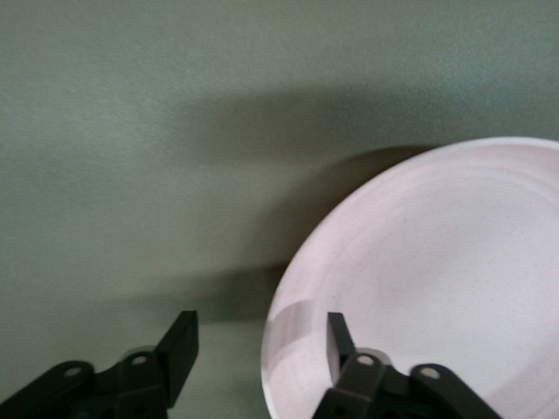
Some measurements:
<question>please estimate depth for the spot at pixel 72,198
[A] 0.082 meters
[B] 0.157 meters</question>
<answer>[B] 0.157 meters</answer>
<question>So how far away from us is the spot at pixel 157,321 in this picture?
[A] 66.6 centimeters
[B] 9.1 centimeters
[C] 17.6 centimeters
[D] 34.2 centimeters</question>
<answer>[C] 17.6 centimeters</answer>
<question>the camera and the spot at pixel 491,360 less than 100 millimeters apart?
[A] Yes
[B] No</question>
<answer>[B] No</answer>
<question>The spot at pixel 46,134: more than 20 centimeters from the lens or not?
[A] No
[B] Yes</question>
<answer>[A] No</answer>
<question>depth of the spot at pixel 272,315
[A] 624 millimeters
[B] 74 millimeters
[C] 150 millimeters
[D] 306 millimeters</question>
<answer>[C] 150 millimeters</answer>
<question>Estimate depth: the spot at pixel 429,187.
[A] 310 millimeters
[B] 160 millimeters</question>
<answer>[B] 160 millimeters</answer>
